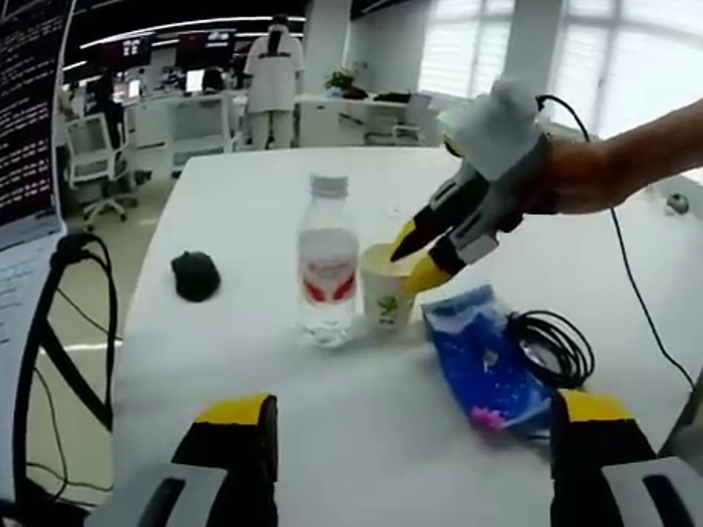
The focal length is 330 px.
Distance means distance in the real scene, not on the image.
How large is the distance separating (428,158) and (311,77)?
213.19 inches

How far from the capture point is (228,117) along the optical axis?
7.088 feet

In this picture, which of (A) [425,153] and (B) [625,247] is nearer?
(B) [625,247]

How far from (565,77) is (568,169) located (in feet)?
10.455

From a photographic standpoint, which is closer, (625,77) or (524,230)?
(524,230)

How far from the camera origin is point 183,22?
405.7 centimetres

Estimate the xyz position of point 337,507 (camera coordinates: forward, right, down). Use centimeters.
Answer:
(19.3, -2.0, 18.1)

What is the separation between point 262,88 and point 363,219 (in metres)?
2.420

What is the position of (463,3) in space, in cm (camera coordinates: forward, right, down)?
(325.7, 135.6, -364.2)

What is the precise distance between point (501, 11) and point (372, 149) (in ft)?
11.427

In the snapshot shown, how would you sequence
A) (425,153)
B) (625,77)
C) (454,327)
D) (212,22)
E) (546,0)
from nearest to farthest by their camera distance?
(454,327)
(425,153)
(625,77)
(546,0)
(212,22)

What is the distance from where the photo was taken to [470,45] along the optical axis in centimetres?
333.1

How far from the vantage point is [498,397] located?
25.2cm

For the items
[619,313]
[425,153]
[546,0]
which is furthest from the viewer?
[546,0]

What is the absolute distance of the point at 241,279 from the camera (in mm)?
428

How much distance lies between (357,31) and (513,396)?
8.174 metres

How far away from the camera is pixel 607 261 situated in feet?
1.718

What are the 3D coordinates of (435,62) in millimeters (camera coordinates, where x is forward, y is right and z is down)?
(4039, 1127, -3002)

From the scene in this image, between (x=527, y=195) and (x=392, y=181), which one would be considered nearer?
(x=527, y=195)

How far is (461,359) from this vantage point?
0.294 m

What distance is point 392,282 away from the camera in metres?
0.313

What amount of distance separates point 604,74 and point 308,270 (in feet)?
10.289

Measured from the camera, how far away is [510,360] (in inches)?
10.85
